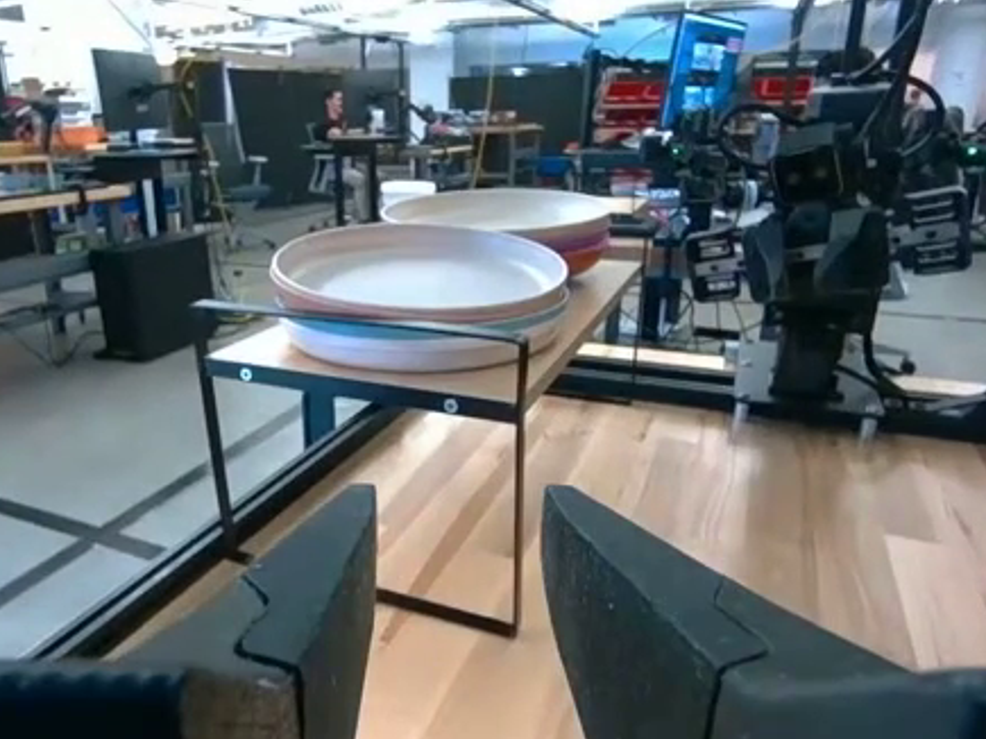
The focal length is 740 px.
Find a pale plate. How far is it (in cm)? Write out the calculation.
Pixel: (384, 270)
Edge pixels: (273, 263), (563, 281)
Span in pixels = √((563 − 273)² + (281 − 263)²) = 291 px
Physical span ≈ 18.0 cm
Depth = focal length × physical span / span in pixels = 740 × 18.0 / 291 = 45.8 cm
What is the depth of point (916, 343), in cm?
302.3
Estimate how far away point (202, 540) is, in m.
0.497
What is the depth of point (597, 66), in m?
3.622
